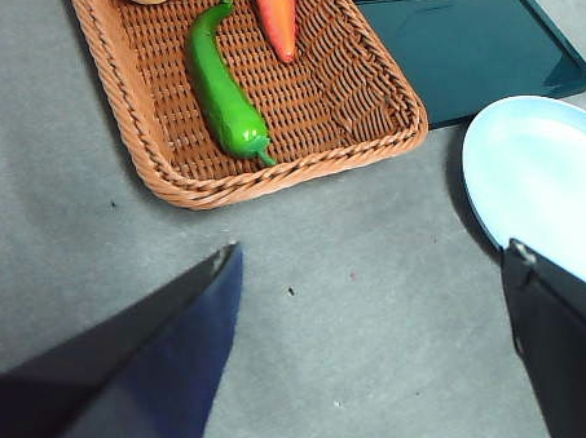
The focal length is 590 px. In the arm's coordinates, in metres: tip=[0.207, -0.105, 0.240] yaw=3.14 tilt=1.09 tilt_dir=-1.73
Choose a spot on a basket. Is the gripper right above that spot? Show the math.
Basket: at (119, 78)
Where the gripper would land: below the image
Offset right in the image ~ -0.109 m
Offset up in the image ~ 0.193 m
Image right, in the arm's axes = (cos(yaw), sin(yaw)) = (cos(3.14), sin(3.14)) = (-1.000, 0.002)
Image up, in the arm's axes = (-sin(yaw), cos(yaw)) = (-0.002, -1.000)
Move = offset right * image right + offset up * image up = -0.109 * (-1.000, 0.002) + 0.193 * (-0.002, -1.000) = (0.109, -0.193) m
Goal = tip + move = (0.207, -0.105) + (0.109, -0.193) = (0.316, -0.298) m
Length of the move = sqrt(0.109**2 + (-0.193)**2) = 0.222 m
Lined up (within 0.02 m)? 0.222 >= 0.02, so no
